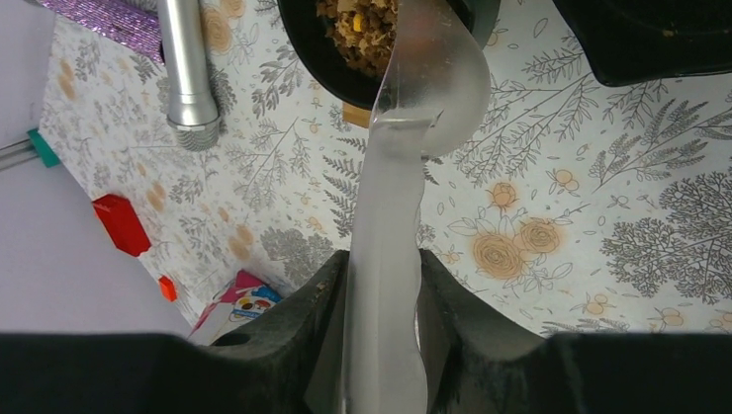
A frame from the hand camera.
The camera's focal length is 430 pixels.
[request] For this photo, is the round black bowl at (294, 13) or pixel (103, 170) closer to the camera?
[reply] The round black bowl at (294, 13)
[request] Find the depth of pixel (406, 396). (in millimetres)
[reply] About 115 mm
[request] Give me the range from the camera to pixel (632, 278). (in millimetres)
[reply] About 273 mm
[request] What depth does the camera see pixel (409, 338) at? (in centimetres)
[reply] About 12 cm
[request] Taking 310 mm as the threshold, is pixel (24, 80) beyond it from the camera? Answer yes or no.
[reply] Yes
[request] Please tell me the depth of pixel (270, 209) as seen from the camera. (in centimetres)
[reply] About 48 cm
